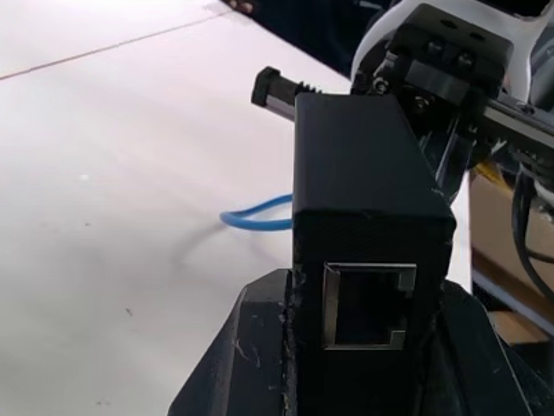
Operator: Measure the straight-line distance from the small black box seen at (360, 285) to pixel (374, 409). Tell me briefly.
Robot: Looks like 2 cm.
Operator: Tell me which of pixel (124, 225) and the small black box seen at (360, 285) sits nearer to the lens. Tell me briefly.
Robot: The small black box seen at (360, 285) is the nearer one.
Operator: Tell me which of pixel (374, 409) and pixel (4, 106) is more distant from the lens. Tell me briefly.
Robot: Pixel (4, 106) is the farther one.
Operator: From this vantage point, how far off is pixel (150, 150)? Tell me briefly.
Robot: It's 37 cm away.
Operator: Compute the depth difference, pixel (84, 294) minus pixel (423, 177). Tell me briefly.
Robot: Around 17 cm deeper.
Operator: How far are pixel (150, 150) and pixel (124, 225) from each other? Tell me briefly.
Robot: It comes to 9 cm.
